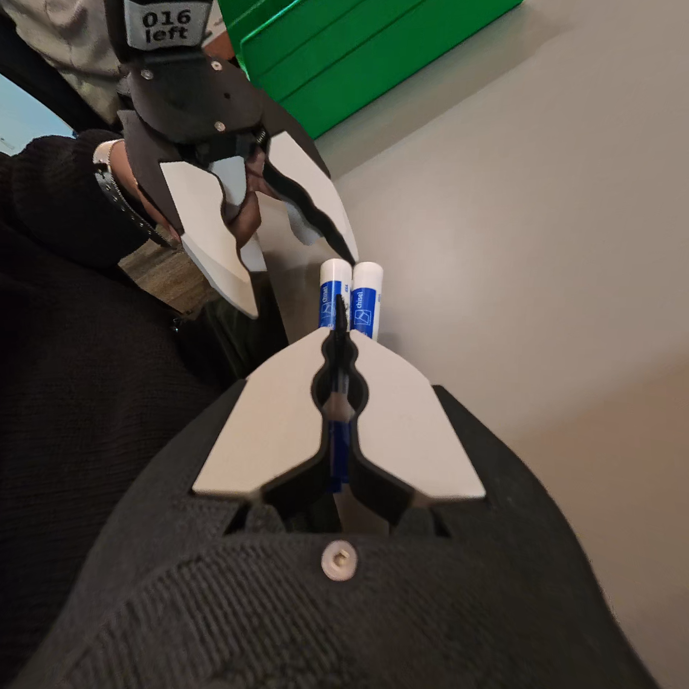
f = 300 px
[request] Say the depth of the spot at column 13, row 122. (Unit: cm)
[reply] 293.6
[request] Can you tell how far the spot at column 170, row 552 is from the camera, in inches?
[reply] 2.1
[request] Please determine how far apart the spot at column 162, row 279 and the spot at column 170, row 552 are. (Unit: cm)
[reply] 191.7
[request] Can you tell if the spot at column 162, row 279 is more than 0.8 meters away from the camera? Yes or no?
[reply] yes
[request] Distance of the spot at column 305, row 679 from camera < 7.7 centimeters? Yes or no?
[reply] yes
